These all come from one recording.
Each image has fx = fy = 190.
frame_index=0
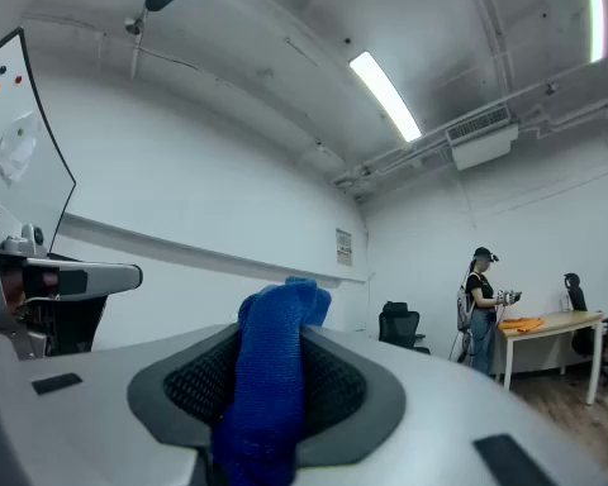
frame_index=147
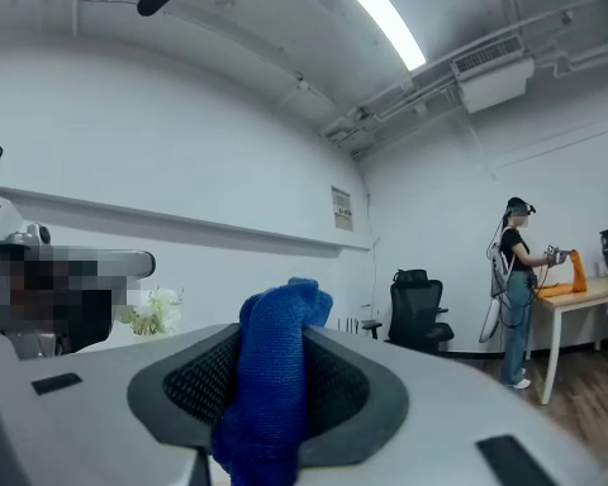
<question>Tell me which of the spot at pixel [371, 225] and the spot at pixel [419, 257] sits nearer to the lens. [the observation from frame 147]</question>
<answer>Should be the spot at pixel [419, 257].</answer>
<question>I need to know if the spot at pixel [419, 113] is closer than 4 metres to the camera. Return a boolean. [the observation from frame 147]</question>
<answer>true</answer>
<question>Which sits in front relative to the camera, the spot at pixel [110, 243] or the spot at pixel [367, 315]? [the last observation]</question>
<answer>Looks like the spot at pixel [110, 243].</answer>
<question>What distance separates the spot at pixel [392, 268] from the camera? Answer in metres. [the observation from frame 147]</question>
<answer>It's roughly 2.60 metres from the lens.</answer>
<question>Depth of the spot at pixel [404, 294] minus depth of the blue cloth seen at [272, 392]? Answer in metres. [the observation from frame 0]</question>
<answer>The spot at pixel [404, 294] is 2.74 metres farther back.</answer>
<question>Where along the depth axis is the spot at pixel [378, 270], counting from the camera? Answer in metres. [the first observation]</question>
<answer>3.23 metres, roughly.</answer>
